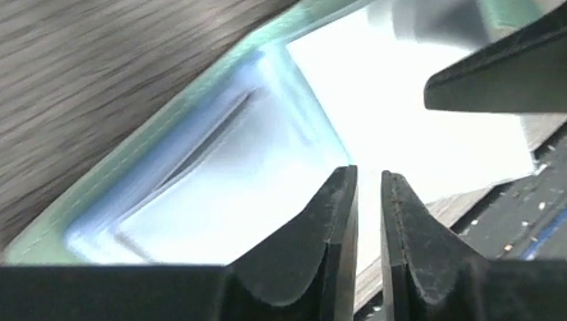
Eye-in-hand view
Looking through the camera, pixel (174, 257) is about 17.1 centimeters away.
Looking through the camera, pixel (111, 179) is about 15.5 centimeters away.
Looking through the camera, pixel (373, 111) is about 17.8 centimeters away.
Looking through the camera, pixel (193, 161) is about 15.8 centimeters away.
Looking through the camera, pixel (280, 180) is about 17.5 centimeters away.
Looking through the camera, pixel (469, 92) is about 15.5 centimeters away.
